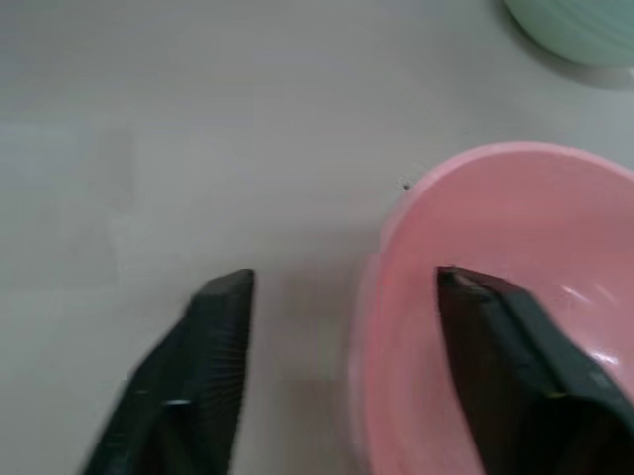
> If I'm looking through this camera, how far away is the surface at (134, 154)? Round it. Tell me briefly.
Roughly 0.14 metres.
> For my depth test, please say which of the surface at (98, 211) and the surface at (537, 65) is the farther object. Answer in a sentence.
The surface at (537, 65) lies farther out.
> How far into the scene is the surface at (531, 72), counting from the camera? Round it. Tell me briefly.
Somewhere near 0.21 metres.
